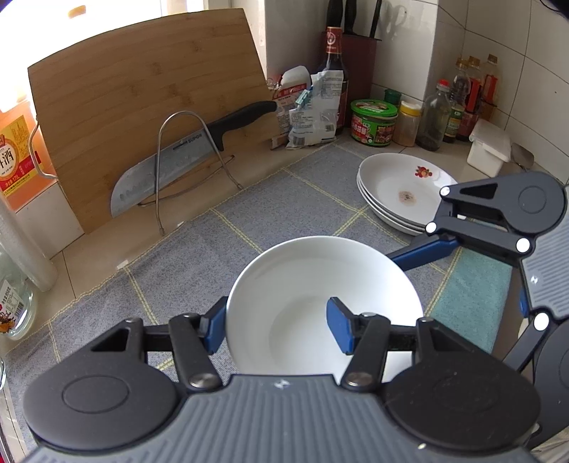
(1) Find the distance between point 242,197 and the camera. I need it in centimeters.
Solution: 40
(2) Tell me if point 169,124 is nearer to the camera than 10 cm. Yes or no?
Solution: no
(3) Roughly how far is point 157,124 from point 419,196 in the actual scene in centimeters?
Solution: 40
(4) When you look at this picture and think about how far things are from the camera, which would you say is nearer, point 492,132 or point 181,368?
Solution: point 181,368
